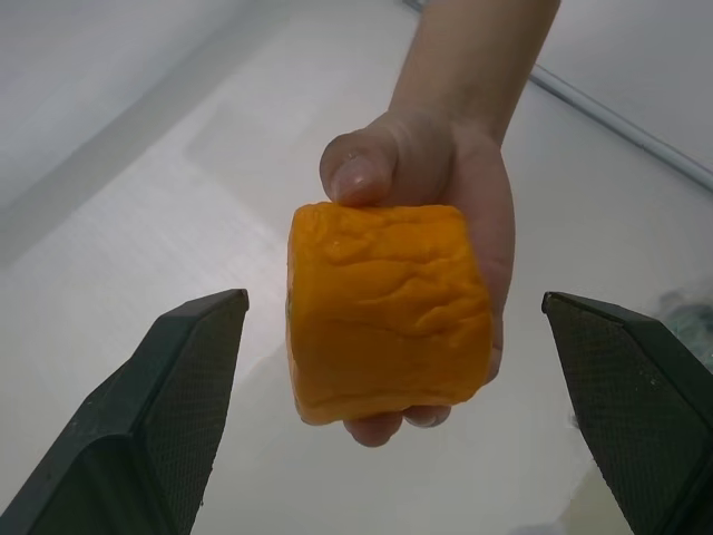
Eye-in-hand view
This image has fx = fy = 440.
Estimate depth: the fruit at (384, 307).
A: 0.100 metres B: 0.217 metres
A

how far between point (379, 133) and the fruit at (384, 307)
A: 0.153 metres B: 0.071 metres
B

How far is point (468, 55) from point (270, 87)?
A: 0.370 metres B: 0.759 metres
A

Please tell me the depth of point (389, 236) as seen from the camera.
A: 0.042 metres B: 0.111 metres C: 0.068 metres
B

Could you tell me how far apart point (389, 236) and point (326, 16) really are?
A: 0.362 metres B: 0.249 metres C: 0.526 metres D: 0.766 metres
C

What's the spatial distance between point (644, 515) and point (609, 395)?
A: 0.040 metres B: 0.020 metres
B

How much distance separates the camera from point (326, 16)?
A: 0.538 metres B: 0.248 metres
A

